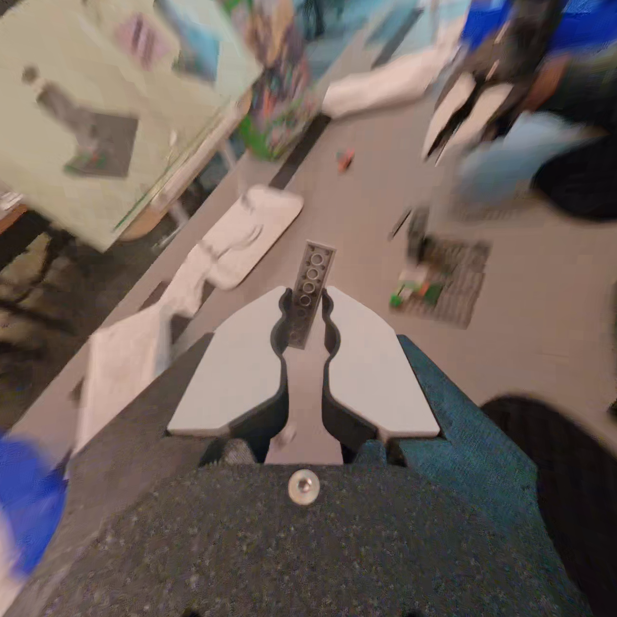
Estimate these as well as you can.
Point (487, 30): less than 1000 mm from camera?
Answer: yes
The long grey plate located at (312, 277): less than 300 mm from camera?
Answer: yes
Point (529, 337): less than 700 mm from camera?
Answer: yes
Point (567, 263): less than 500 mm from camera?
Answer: yes
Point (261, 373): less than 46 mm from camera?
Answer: no
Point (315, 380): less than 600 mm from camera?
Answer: yes
